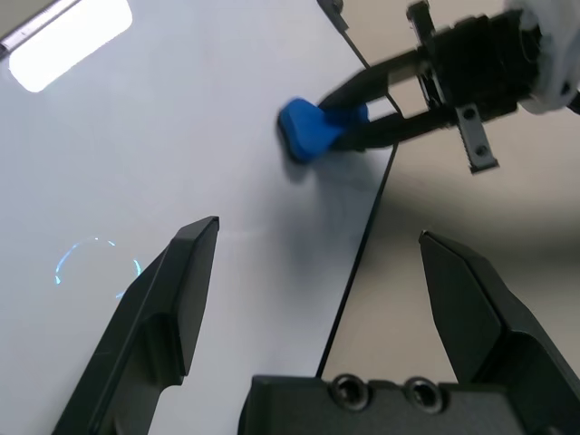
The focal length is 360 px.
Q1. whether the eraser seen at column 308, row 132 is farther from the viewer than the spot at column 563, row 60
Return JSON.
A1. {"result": true}

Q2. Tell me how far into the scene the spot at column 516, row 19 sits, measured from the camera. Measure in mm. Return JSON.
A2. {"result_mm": 184}

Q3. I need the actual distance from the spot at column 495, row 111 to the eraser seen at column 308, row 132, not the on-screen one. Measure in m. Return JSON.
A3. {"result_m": 0.114}

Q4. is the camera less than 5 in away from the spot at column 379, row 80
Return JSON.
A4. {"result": false}

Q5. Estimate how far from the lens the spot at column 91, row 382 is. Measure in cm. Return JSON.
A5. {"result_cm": 6.2}

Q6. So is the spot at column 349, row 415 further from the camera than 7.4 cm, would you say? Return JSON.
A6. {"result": false}

